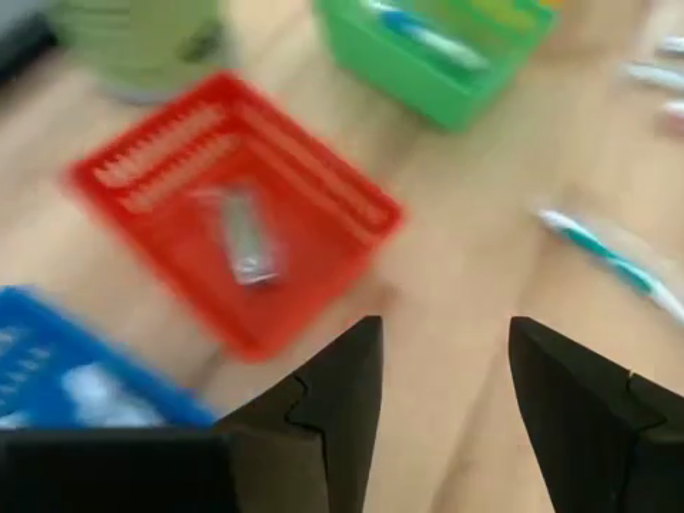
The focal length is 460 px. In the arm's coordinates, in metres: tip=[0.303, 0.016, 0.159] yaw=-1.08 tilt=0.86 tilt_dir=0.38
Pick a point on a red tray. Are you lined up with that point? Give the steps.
Red tray: pixel (234, 235)
Going straight down, the gripper lands at: (389, 440)
Gap right in the image ≈ -0.100 m
Gap up in the image ≈ 0.115 m
Image right, in the arm's axes = (cos(yaw), sin(yaw)) = (cos(-1.08), sin(-1.08)) = (0.471, -0.882)
Image up, in the arm's axes = (-sin(yaw), cos(yaw)) = (0.882, 0.471)
Move = gap right × image right + gap up × image up = -0.100 × (0.471, -0.882) + 0.115 × (0.882, 0.471) = (0.054, 0.142) m
Goal = tip + move = (0.303, 0.016) + (0.054, 0.142) = (0.357, 0.158) m
Length of the move = √(0.054² + 0.142²) = 0.152 m
Lined up (within 0.02 m)? 0.152 ≥ 0.02, so no
